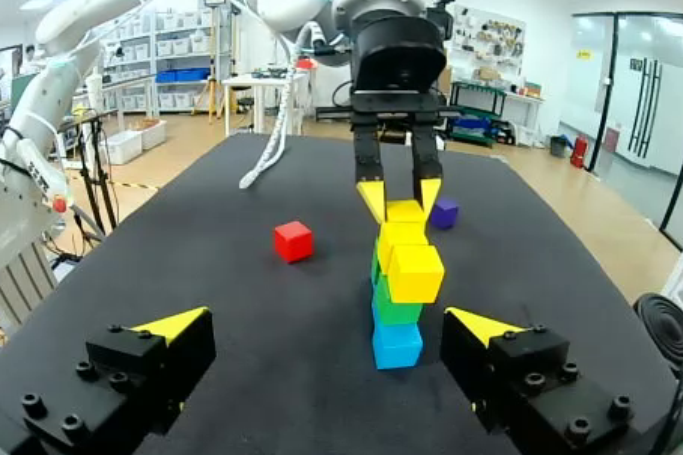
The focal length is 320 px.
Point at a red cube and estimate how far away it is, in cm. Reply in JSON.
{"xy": [291, 238], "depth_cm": 32.0}
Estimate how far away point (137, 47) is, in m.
3.79
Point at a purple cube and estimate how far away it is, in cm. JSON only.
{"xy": [444, 211], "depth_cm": 40.3}
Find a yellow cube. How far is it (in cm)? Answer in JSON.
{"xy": [414, 276], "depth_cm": 19.5}
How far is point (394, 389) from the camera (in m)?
0.20
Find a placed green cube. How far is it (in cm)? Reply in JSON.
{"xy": [394, 314], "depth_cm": 21.6}
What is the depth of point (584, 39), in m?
3.24
